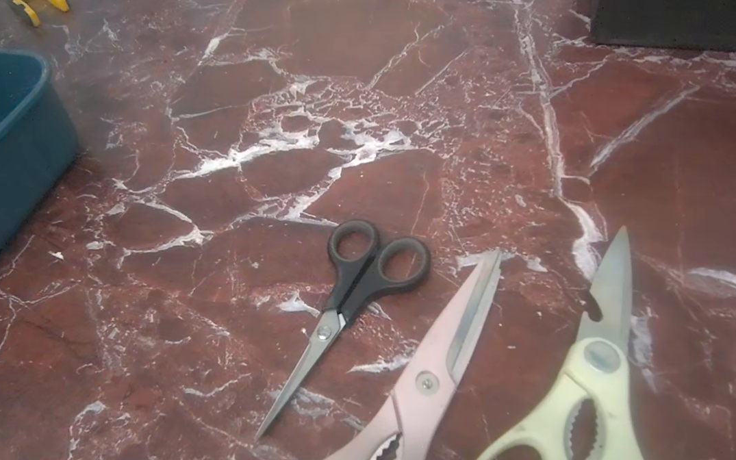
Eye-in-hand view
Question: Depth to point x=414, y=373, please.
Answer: About 23.1 cm.

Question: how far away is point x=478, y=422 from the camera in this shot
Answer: About 22.5 cm.

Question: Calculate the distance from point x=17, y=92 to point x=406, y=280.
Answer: About 36.1 cm.

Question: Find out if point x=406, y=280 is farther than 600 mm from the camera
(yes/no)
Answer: No.

